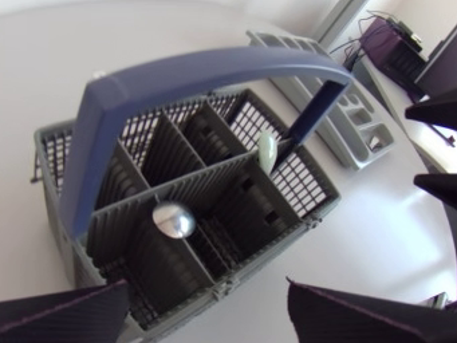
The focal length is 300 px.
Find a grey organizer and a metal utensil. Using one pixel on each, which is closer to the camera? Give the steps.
Grey organizer: pixel (351, 130), depth ≈ 53.9 cm
Metal utensil: pixel (173, 219), depth ≈ 20.2 cm
Comparison: 20.2 < 53.9
Closer: metal utensil
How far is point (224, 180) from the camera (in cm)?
26.8
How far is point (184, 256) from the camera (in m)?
0.200
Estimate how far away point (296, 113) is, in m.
0.545
